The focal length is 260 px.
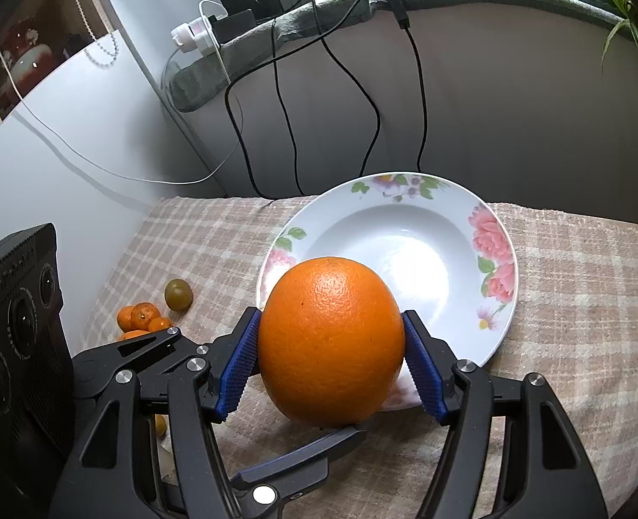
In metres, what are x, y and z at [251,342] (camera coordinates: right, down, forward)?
(-0.027, 0.034, 0.099)

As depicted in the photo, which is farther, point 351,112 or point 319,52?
point 351,112

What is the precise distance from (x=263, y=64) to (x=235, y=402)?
0.821 feet

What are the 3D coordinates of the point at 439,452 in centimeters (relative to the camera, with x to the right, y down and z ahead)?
(6.8, 11.3, 10.9)

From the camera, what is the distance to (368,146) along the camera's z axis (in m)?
0.348

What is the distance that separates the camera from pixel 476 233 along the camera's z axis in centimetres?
15.5

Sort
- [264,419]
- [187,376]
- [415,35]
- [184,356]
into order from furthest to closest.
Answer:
[415,35] > [264,419] > [184,356] > [187,376]

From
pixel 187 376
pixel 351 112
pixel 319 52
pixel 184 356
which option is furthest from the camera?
pixel 351 112

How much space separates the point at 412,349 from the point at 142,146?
0.567m

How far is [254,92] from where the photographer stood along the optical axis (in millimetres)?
334

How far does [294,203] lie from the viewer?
286 mm

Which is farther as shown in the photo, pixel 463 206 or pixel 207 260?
pixel 207 260

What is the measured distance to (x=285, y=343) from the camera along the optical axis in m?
0.088

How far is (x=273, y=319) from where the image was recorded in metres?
0.096

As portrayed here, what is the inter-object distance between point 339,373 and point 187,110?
1.737ft

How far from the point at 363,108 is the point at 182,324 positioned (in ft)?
1.118

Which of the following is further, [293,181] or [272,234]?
[293,181]

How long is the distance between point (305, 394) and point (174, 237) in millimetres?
346

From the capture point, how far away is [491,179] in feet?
0.969

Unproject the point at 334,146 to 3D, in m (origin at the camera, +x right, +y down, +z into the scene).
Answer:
(0.023, -0.173, 0.373)

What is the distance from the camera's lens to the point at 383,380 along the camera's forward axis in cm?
8.7

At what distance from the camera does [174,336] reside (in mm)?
130

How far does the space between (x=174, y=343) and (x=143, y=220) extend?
434 millimetres
